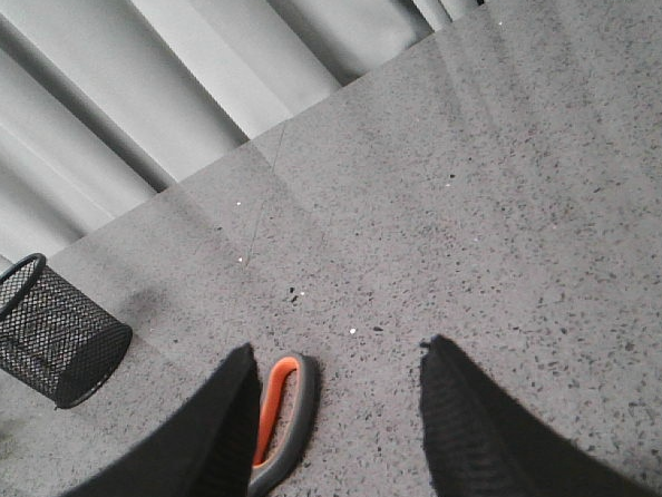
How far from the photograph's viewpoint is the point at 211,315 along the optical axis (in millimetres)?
419

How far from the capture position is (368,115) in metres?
0.502

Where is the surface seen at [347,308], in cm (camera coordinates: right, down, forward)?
(1.0, 3.6, 33.0)

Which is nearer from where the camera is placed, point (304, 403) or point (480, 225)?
point (304, 403)

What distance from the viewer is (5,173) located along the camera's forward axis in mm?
731

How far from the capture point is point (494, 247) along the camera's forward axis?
0.291m

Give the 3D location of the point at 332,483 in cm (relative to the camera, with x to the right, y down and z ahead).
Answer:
(0.1, 10.6, 25.2)

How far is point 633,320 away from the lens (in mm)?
218

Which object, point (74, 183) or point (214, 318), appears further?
point (74, 183)

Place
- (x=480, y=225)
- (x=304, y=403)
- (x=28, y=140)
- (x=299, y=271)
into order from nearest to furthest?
(x=304, y=403) → (x=480, y=225) → (x=299, y=271) → (x=28, y=140)

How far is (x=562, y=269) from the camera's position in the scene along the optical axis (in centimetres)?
25.6

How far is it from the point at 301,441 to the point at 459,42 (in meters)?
0.380

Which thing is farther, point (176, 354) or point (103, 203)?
point (103, 203)

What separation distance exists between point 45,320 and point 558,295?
1.182 ft

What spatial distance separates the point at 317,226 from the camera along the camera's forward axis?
0.418 meters

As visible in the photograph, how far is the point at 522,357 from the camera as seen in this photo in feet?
0.777

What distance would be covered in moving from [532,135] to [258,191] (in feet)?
0.902

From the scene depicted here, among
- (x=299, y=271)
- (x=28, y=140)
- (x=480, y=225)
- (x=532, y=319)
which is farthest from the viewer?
(x=28, y=140)

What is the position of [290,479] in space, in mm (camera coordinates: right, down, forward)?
(-19, 111, 268)

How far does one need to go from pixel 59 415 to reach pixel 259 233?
214 millimetres

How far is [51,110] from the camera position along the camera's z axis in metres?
0.648

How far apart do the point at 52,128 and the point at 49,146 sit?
2.3cm
